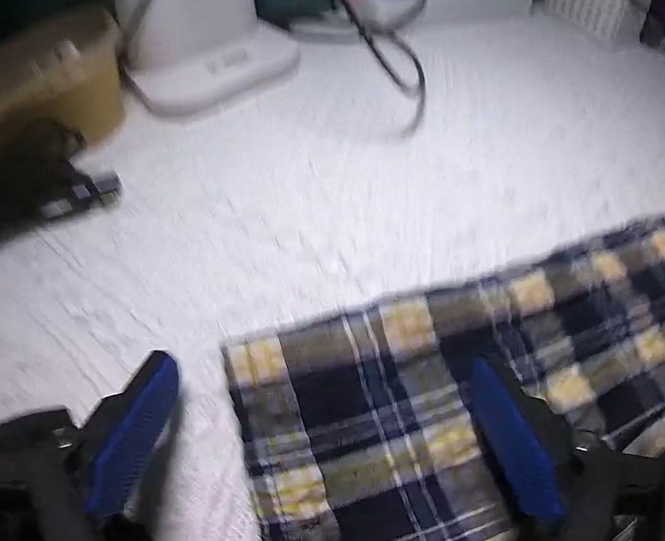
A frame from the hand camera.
Checking: how far is the point at x=383, y=267 from the point at x=491, y=51 in cm?
21.1 centimetres.
Distance from camera to the tan box at x=20, y=81 minus distance to the point at x=229, y=448: what is it in cm?
3.4 centimetres.
please estimate depth for the point at x=202, y=132
I need it in cm.
18.6 centimetres.
I need to know which of the point at x=416, y=348 and the point at x=383, y=267 is farther from the camera.
The point at x=383, y=267.
the depth at the point at x=491, y=51 in cm?
23.9 centimetres.
How far back from the lens is the white textured cloth at x=329, y=210 in cm?
15.4 centimetres.
Between the point at x=529, y=317 and the point at x=38, y=101, which is further from where the shot was taken?
The point at x=38, y=101.
In the actual world, the tan box at x=20, y=81 is how far from the point at x=529, y=317 in cm?
25.5 centimetres.
